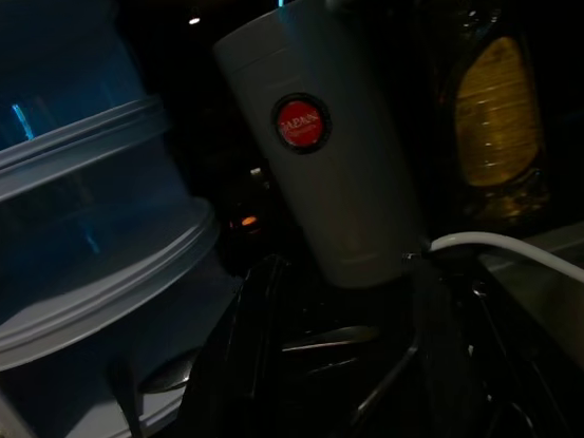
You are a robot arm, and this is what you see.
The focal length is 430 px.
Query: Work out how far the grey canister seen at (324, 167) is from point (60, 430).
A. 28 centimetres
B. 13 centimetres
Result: A
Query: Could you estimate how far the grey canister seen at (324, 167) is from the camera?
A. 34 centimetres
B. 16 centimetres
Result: A
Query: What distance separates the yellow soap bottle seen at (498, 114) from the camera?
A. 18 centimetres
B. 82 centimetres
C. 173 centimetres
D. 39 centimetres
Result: D
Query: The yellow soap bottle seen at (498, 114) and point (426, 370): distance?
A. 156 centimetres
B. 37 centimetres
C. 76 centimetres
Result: B
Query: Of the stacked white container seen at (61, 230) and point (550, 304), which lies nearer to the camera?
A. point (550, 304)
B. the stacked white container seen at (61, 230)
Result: A
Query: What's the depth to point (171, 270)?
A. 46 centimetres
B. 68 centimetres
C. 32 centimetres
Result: C
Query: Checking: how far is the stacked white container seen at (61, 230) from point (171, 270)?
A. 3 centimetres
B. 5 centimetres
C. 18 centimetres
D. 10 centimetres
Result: C
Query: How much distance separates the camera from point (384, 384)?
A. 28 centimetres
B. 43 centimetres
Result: A
